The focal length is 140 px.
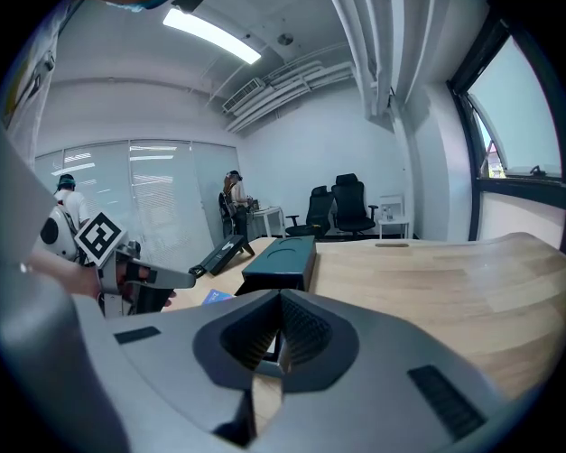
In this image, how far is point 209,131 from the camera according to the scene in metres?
2.38

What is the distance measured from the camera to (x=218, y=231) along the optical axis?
2677 millimetres

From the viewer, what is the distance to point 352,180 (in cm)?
198.8

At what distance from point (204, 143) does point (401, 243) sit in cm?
331.3

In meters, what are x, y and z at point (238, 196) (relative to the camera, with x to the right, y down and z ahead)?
(-0.787, -0.538, 2.324)

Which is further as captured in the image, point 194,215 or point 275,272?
point 194,215

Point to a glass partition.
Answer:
(144, 194)

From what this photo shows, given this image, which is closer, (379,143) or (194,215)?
(379,143)

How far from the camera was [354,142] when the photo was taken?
6.123 feet

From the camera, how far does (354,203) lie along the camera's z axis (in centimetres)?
200.8

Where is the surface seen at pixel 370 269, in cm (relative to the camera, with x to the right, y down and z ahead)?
(23.5, 11.6, 32.3)

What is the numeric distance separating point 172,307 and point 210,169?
9.431 feet

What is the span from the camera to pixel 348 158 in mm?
1991

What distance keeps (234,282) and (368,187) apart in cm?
233.1

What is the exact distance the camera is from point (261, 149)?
283.4 cm

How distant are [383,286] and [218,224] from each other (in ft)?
9.45

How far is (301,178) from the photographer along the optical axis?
2.53m
